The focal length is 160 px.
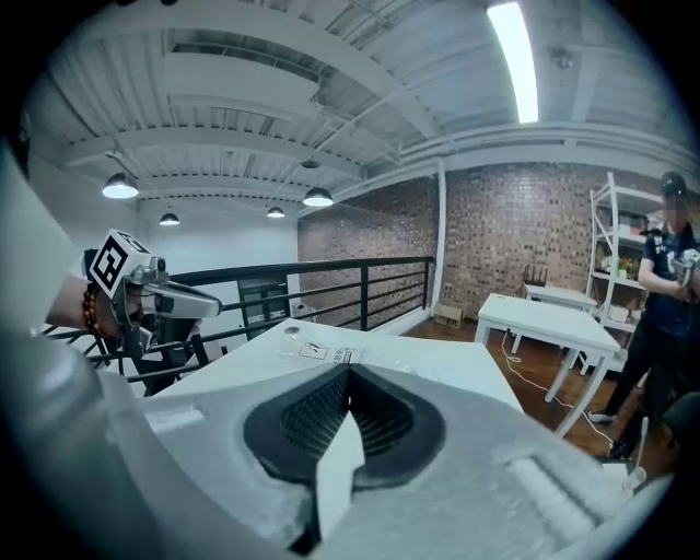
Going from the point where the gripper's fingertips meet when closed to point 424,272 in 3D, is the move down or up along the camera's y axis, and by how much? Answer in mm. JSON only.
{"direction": "up", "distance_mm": 196}

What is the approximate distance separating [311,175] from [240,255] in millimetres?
3510

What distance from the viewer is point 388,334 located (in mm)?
1955

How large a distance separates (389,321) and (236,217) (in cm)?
562.6

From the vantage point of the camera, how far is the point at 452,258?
2378 mm

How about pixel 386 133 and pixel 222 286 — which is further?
pixel 222 286

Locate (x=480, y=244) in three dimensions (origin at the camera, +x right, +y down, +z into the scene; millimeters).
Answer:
(1874, -542, 2020)

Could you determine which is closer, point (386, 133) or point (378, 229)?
point (386, 133)

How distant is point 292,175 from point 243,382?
4.552 meters

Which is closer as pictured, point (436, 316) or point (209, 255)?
point (436, 316)

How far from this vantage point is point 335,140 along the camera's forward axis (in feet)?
7.819

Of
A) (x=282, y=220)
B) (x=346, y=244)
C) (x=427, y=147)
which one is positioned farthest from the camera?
(x=282, y=220)

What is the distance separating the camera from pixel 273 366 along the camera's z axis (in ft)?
1.396

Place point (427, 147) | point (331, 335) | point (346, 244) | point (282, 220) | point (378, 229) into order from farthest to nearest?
point (282, 220) > point (346, 244) > point (378, 229) > point (427, 147) > point (331, 335)

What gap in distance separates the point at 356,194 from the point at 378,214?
94.5 centimetres

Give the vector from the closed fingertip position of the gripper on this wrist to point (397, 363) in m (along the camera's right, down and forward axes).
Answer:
(0.140, 0.181, 0.332)

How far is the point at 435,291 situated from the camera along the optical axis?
2.489m

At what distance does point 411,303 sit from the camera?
2952 mm

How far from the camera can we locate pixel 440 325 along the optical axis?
2.273 m

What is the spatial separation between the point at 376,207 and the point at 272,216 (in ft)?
10.222

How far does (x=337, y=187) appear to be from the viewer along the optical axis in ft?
14.068

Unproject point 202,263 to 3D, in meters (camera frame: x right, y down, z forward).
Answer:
(-4.704, -0.598, 4.226)

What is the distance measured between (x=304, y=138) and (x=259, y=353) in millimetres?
3263

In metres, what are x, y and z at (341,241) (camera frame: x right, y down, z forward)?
(-0.253, -1.098, 4.401)

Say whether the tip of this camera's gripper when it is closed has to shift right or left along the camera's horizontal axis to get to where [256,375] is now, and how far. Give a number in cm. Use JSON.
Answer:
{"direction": "left", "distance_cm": 25.2}

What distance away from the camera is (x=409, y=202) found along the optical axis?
2.786 metres

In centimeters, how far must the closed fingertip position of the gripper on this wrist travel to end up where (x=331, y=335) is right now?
53.4
